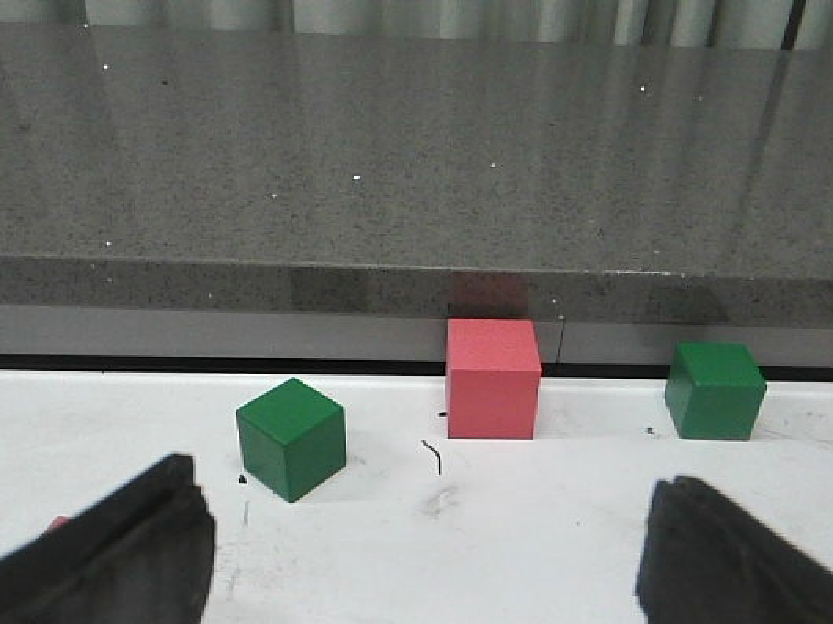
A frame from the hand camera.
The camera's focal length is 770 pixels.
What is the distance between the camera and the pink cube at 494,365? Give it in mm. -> 500 mm
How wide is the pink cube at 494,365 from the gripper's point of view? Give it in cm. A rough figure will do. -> 6 cm
